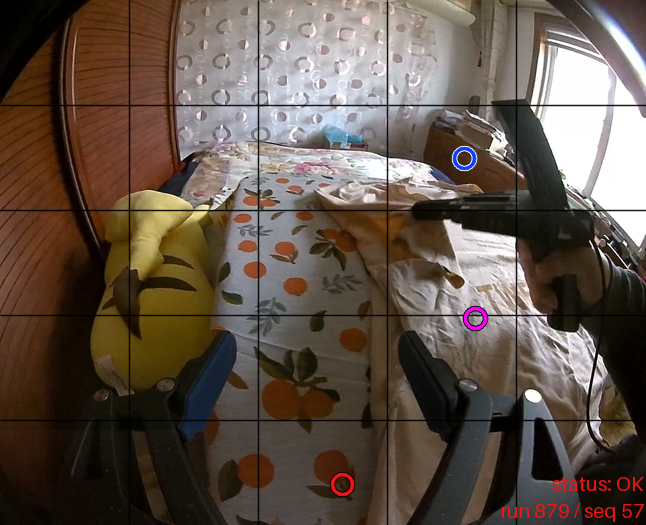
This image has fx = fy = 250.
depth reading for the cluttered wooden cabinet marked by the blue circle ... 155.3 cm
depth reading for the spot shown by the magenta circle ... 19.3 cm
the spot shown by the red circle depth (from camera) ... 9.7 cm
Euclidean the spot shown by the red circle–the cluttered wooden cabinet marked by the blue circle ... 210.1 cm
